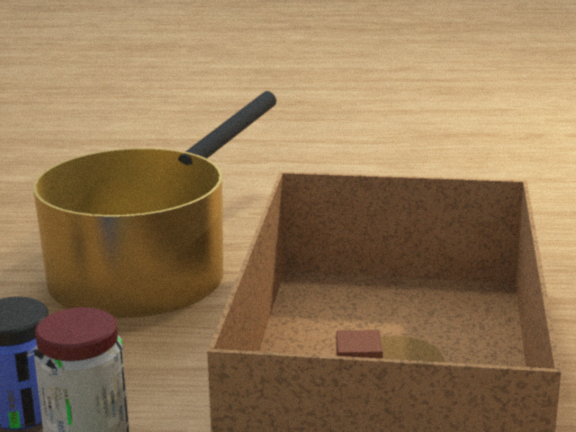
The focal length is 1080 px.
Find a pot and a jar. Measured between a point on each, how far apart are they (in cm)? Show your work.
Pot: pixel (140, 245), depth ~ 108.4 cm
Jar: pixel (81, 372), depth ~ 83.0 cm
Gap in the image plane ~ 9.1 cm
Depth gap = 108.4 - 83.0 = 25.4 cm
Distance = sqrt(gap in the image plane**2 + depth gap**2) = sqrt(9.1**2 + 25.4**2) = 27.0 cm
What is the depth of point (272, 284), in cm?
111.4
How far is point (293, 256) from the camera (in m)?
1.194
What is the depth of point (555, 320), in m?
1.098
